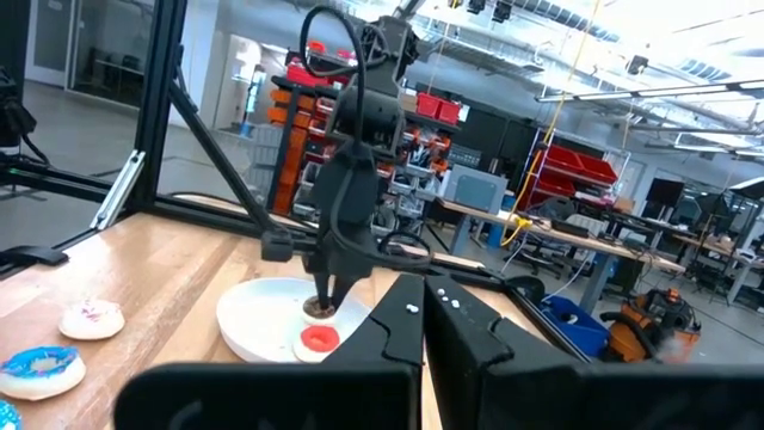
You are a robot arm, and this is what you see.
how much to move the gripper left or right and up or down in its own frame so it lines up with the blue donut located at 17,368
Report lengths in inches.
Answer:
In the tool frame, pointing the fingers straight at the blue donut located at 17,368 calls for a shift of 10.8 inches left and 5.7 inches down.
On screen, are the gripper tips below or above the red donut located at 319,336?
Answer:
The gripper tips appear above the red donut located at 319,336 in the photo.
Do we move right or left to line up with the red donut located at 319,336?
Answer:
Going by the photo, left.
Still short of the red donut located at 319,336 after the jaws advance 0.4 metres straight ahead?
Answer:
No.
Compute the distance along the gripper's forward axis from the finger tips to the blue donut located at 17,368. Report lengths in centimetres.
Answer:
Approximately 12.4 centimetres.
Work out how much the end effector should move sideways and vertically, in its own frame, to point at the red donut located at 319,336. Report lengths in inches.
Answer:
To center the red donut located at 319,336 on the tool axis, the gripper moves 3.2 inches left and 8.3 inches down.
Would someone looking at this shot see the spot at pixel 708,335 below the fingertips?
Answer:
Yes.
